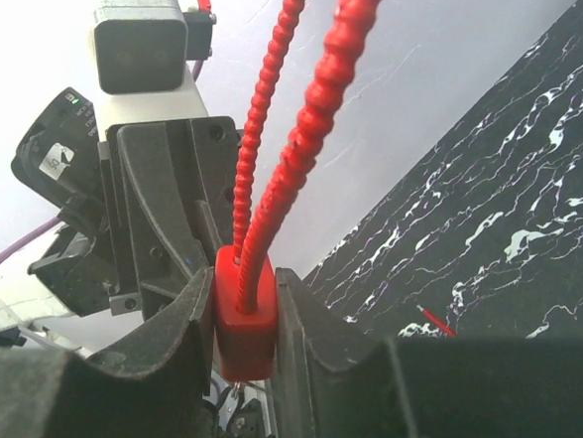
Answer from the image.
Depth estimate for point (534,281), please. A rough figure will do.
42cm.
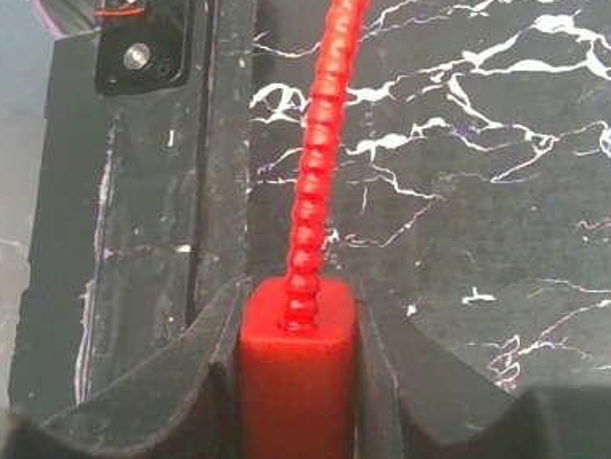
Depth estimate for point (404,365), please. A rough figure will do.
9cm.
